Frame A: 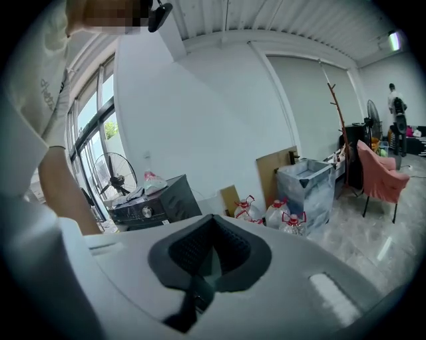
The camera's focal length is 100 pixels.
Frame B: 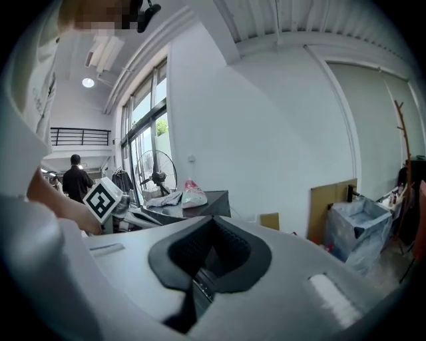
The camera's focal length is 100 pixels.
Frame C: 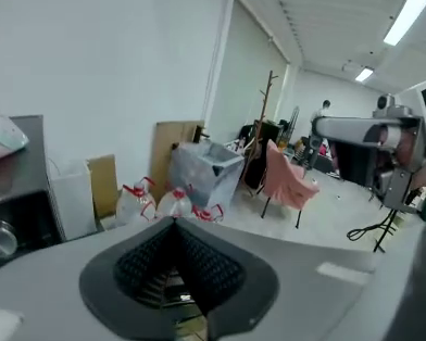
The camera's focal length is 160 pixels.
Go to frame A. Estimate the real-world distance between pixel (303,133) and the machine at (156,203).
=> Approximately 194.3 centimetres
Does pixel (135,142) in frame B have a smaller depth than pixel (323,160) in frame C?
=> Yes
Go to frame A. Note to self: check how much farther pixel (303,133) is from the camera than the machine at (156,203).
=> Approximately 70.8 centimetres
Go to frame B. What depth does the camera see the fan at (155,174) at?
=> Approximately 125.2 centimetres
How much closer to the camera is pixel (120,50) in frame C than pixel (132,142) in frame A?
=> 49.7 centimetres
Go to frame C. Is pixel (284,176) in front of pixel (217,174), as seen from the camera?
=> No
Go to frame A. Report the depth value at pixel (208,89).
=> Approximately 100.8 centimetres
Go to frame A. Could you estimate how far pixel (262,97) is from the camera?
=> Approximately 100.4 centimetres
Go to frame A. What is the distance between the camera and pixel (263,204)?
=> Approximately 125.2 centimetres
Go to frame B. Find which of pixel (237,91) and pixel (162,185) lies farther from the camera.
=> Pixel (162,185)
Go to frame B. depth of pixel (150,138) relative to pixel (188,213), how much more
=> Approximately 171.5 centimetres
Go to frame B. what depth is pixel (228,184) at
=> Approximately 112.6 centimetres
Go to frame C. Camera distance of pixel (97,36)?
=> Approximately 52.8 centimetres
